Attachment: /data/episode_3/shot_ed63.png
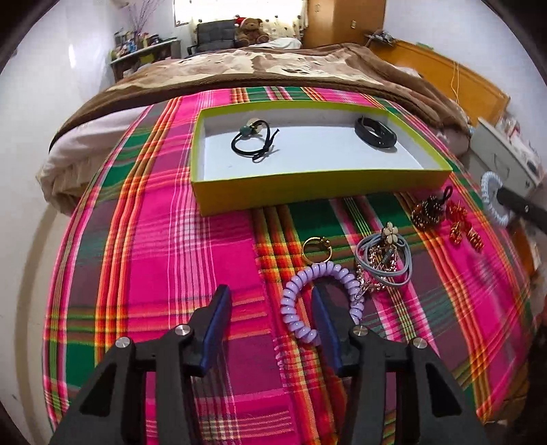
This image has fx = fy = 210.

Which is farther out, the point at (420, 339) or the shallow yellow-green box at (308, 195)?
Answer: shallow yellow-green box at (308, 195)
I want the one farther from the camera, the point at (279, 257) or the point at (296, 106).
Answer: point at (296, 106)
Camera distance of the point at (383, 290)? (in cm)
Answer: 12.8
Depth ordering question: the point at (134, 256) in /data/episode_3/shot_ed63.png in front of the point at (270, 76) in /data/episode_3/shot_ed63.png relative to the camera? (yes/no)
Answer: Yes.
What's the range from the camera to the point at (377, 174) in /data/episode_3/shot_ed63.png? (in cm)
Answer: 15.4
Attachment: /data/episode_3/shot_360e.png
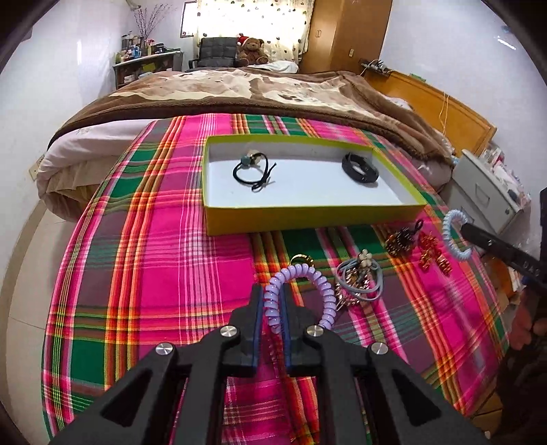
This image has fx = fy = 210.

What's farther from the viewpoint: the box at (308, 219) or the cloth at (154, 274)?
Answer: box
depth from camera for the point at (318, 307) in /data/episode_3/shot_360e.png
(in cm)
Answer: 15.8
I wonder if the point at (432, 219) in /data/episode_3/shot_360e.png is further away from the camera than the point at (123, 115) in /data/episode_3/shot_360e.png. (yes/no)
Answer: No.
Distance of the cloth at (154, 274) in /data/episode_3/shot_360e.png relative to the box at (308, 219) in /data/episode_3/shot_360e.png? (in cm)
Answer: 14.6
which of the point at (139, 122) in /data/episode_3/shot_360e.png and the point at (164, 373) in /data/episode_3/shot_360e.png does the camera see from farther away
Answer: point at (139, 122) in /data/episode_3/shot_360e.png
